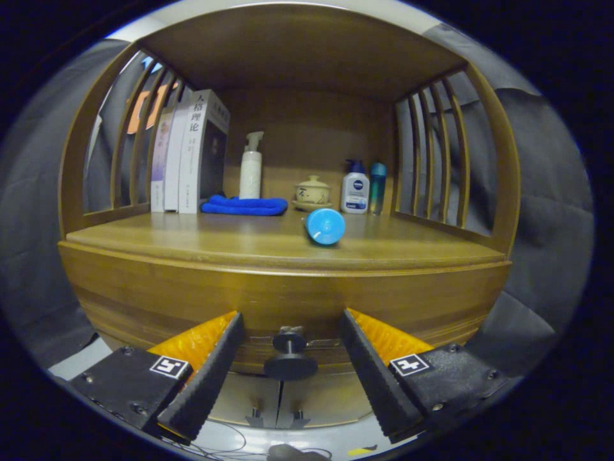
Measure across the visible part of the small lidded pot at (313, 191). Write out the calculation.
True size ≈ 7.3 cm
Edges: (295, 196), (330, 190)
Apparent size = √((330 − 295)² + (196 − 190)²) = 36 px
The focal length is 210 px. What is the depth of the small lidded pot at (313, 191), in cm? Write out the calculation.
Distance = focal length × true size / apparent size = 210 × 7.3 / 36 = 42.6 cm
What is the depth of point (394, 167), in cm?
45.5
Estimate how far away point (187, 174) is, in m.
0.296
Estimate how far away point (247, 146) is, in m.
0.404
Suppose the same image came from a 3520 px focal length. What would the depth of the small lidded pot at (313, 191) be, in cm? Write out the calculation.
Distance = focal length × true size / apparent size = 3520 × 7.3 / 36 = 713.8 cm
